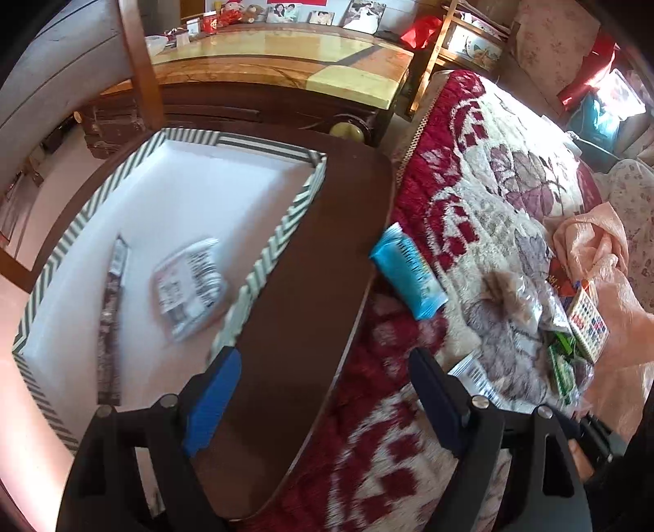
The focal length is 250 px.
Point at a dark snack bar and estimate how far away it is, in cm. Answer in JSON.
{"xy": [110, 315], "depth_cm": 14.2}
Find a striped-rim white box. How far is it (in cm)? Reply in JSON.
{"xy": [282, 229], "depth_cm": 17.5}
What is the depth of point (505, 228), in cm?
27.2
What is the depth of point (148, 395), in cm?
13.8
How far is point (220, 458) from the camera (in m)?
0.130
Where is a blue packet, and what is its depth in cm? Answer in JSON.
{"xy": [408, 274], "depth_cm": 19.3}
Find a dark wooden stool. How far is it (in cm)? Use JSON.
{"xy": [319, 287], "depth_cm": 19.7}
